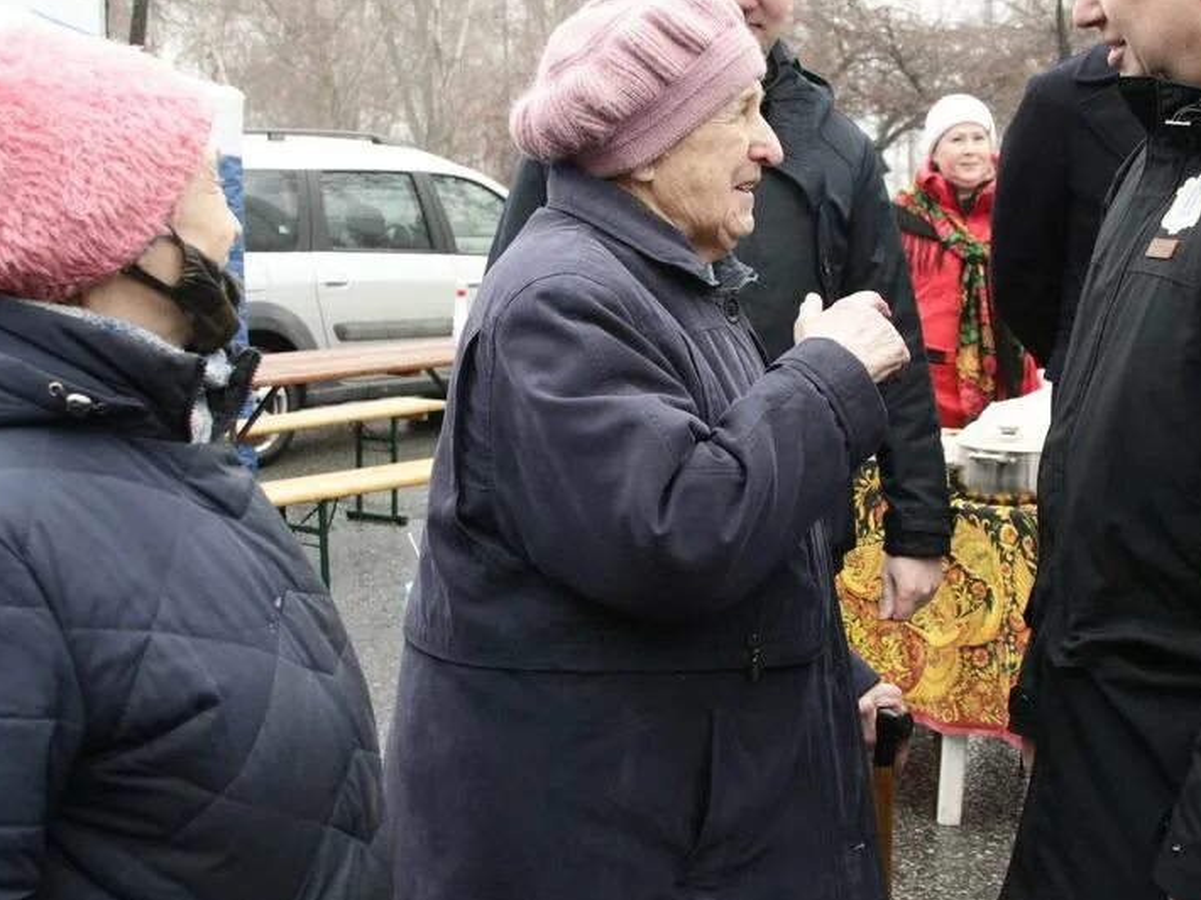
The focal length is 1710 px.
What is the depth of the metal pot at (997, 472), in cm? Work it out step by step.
Edge pixels: (955, 473), (1037, 478)
True span ≈ 23.4 cm
Span in the image = √((1037 - 955)² + (478 - 473)²) = 82 px
Distance = focal length × true span / span in the image = 1710 × 23.4 / 82 = 488.0 cm
